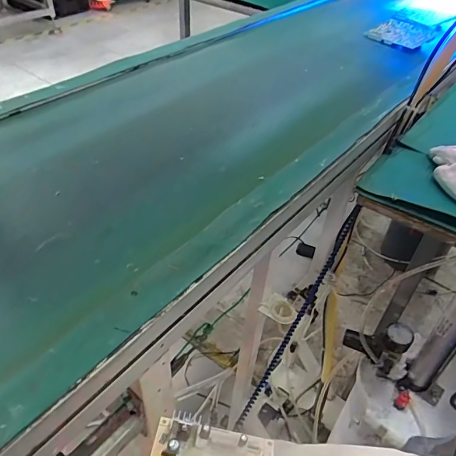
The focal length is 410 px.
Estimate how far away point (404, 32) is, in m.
1.009
